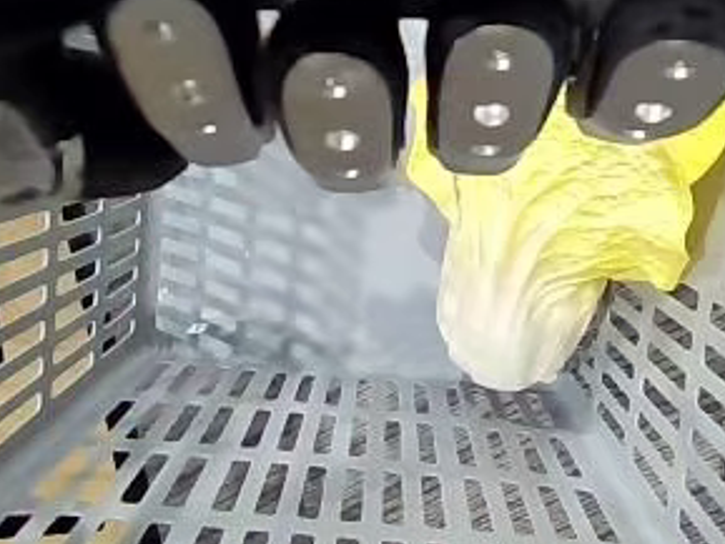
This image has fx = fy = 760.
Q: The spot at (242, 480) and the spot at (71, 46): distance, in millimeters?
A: It's about 237mm.
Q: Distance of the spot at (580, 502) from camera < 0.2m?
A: no
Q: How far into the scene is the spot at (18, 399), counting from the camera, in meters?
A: Looks like 0.300m.
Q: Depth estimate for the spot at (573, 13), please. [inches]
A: It's roughly 3.0in from the lens.
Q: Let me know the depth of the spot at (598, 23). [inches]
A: I'd estimate 3.1in.
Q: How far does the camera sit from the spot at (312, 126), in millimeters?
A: Looks like 86mm.
